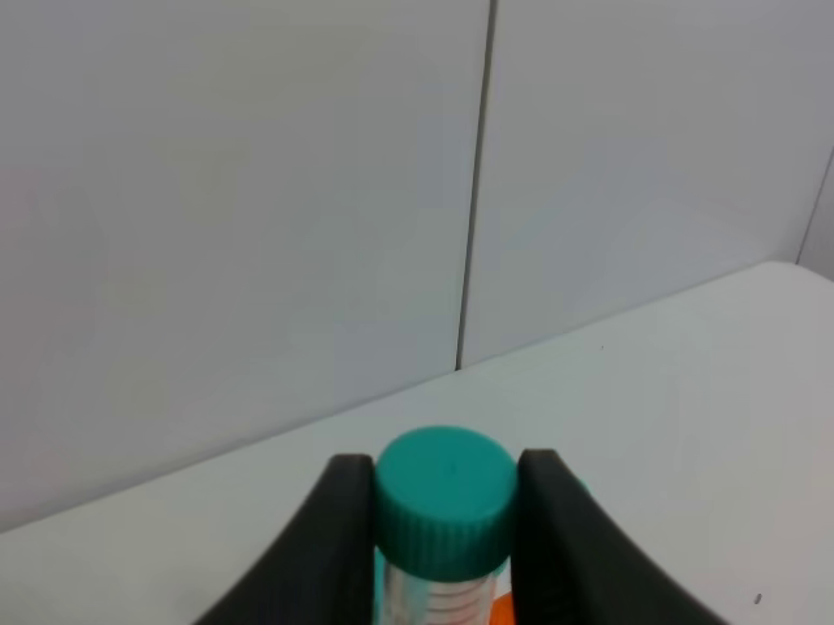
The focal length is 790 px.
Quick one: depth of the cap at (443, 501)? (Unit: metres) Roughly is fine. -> about 0.11 m
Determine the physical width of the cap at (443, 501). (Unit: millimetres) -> about 19 mm
